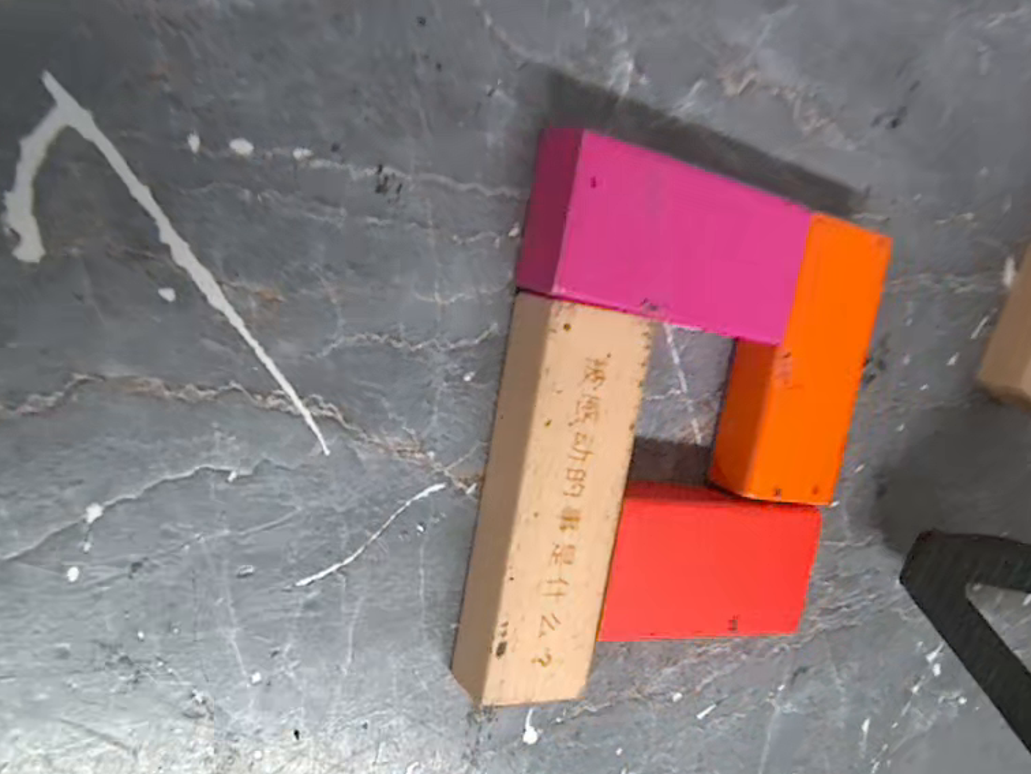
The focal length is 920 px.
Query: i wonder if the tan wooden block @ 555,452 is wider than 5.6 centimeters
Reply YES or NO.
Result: NO.
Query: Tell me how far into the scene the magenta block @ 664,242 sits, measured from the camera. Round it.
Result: 18 centimeters.
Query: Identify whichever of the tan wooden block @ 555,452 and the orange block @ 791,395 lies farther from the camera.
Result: The orange block.
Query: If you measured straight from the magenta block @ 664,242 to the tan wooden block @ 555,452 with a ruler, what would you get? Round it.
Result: 4 centimeters.
